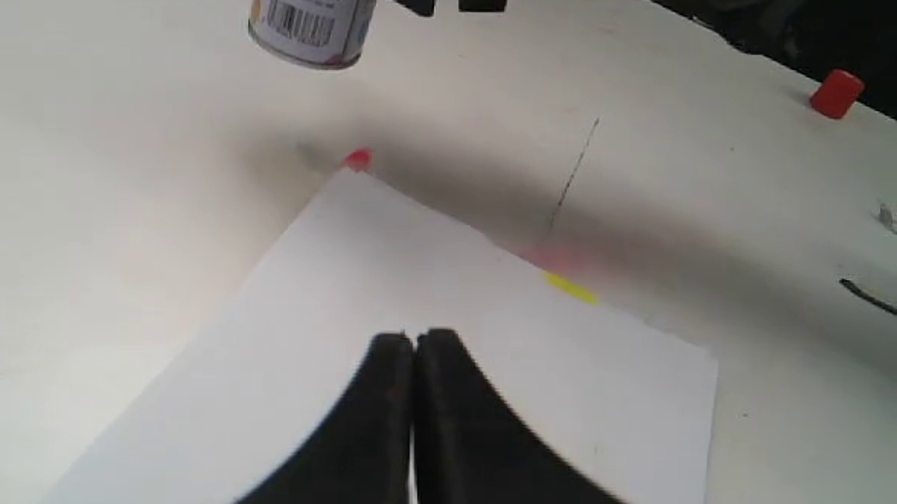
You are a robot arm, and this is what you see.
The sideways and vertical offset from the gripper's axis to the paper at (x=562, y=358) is 7.7 centimetres right and 12.9 centimetres down.
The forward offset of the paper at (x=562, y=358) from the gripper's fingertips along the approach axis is 23.0 centimetres.
